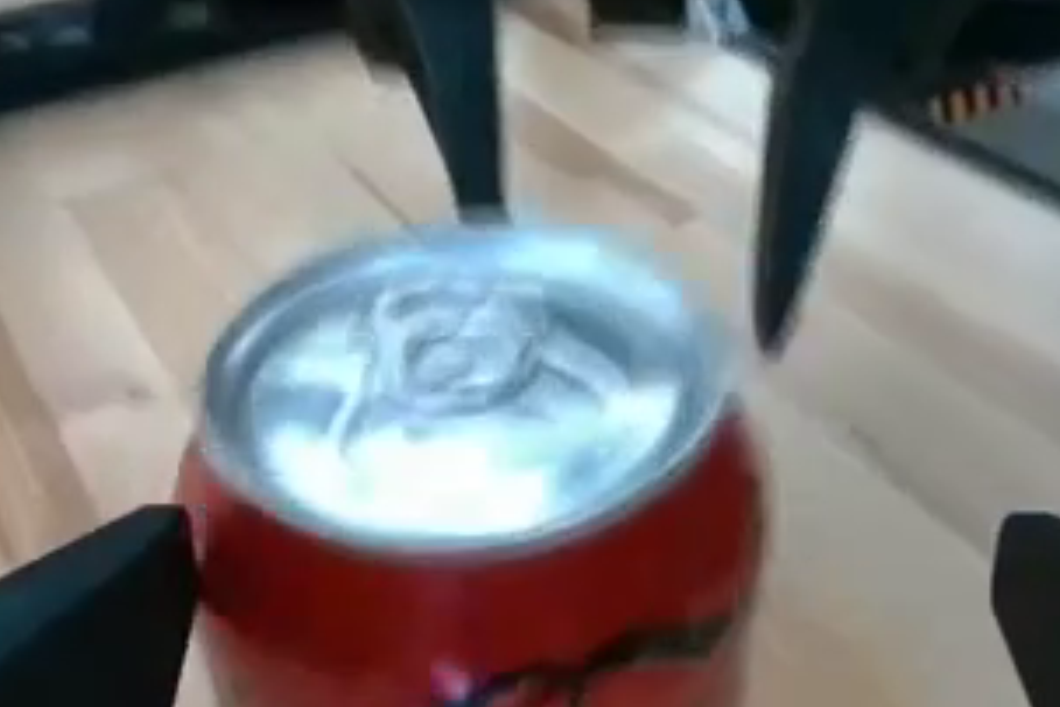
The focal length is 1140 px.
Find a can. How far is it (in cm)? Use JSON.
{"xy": [470, 600], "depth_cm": 9.5}
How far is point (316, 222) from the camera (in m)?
0.39
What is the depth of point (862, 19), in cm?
19.5
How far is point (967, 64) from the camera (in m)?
0.24
